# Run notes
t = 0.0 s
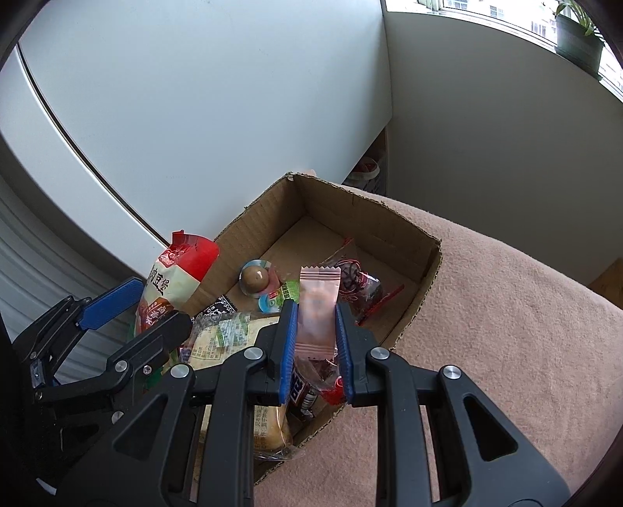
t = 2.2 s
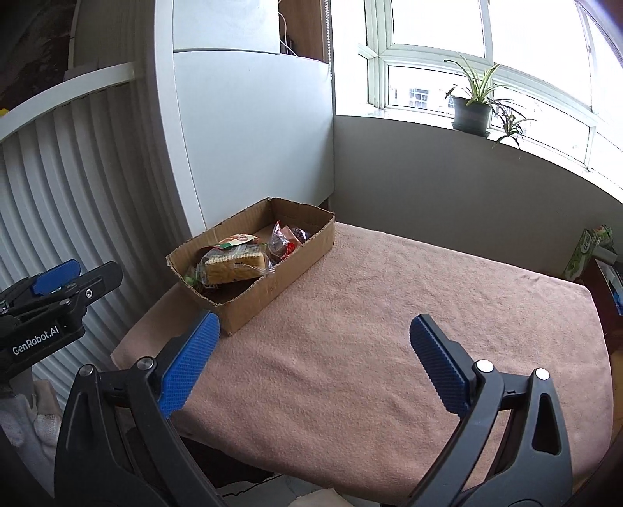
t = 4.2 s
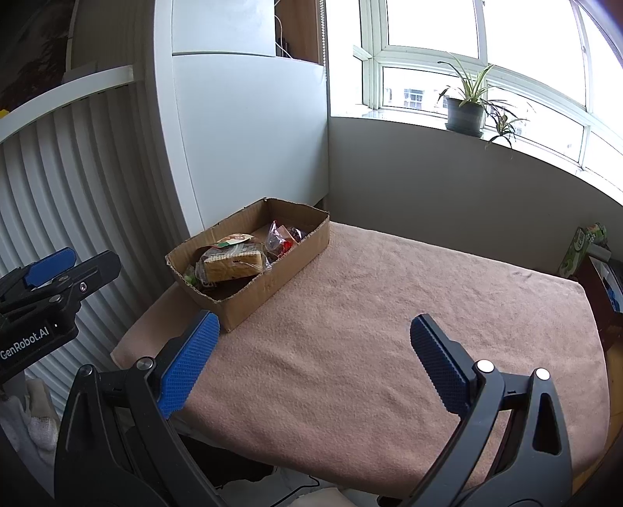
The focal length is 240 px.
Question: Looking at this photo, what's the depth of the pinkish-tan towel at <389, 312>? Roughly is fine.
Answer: The estimated depth of the pinkish-tan towel at <389, 312> from the camera is 318 millimetres.

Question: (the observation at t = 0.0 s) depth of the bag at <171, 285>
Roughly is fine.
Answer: The scene depth at the bag at <171, 285> is 103 millimetres.

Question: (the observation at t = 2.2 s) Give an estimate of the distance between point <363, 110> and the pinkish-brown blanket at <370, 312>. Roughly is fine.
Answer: The straight-line distance between point <363, 110> and the pinkish-brown blanket at <370, 312> is 1187 millimetres.

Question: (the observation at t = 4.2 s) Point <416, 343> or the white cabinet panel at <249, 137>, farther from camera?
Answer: Between point <416, 343> and the white cabinet panel at <249, 137>, the one lying at greater depth is the white cabinet panel at <249, 137>.

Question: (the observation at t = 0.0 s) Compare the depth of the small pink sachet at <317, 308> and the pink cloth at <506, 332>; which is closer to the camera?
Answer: Of the small pink sachet at <317, 308> and the pink cloth at <506, 332>, nearest the camera position is the small pink sachet.

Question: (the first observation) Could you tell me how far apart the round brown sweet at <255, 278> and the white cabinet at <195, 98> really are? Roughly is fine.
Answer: The actual distance between the round brown sweet at <255, 278> and the white cabinet at <195, 98> is close to 185 millimetres.

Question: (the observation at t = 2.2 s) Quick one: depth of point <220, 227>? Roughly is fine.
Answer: The camera sees point <220, 227> at a depth of 410 millimetres.

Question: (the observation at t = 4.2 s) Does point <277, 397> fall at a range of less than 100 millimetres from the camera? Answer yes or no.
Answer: no

